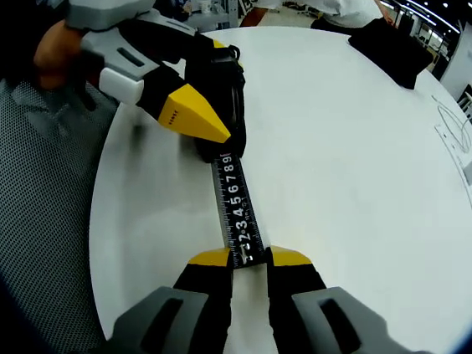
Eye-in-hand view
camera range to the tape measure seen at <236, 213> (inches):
5.1
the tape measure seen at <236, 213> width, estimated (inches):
1.0
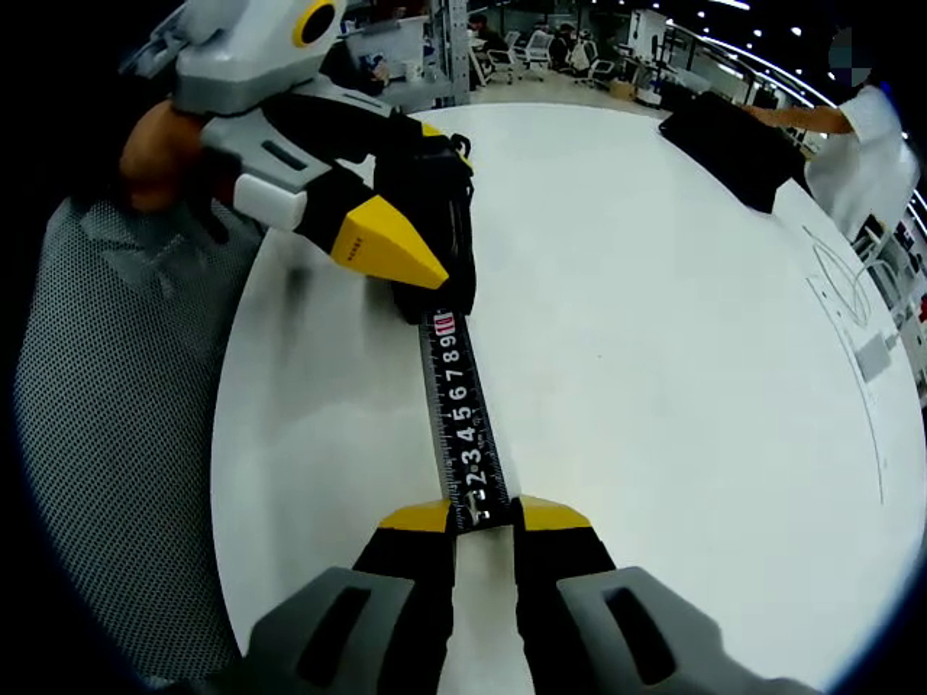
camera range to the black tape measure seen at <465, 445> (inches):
5.0
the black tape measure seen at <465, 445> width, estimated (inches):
1.0
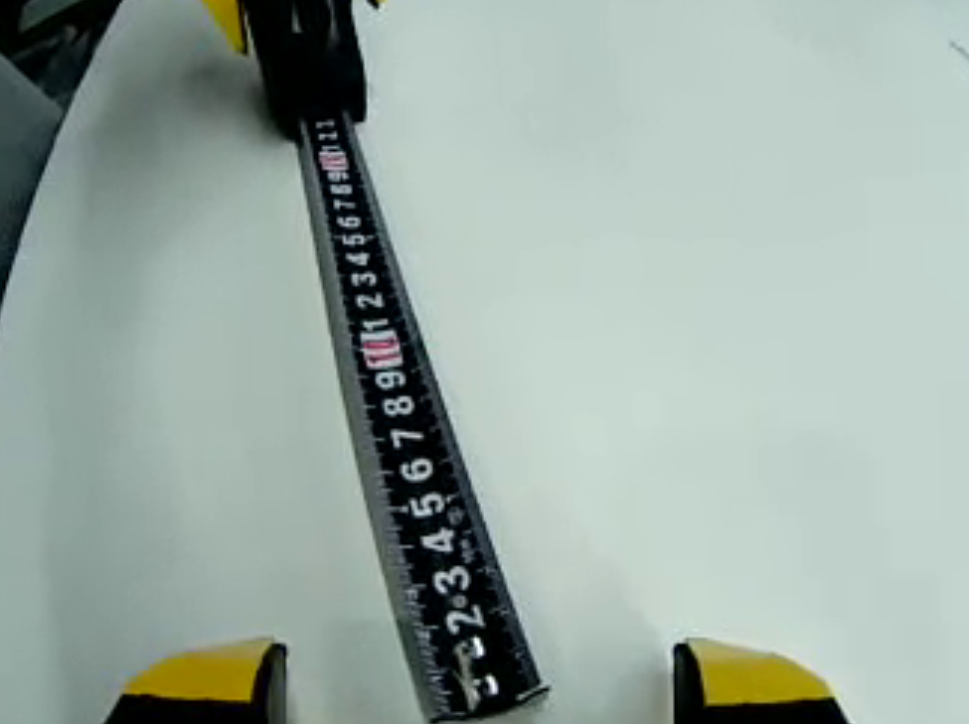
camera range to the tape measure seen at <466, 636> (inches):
5.0
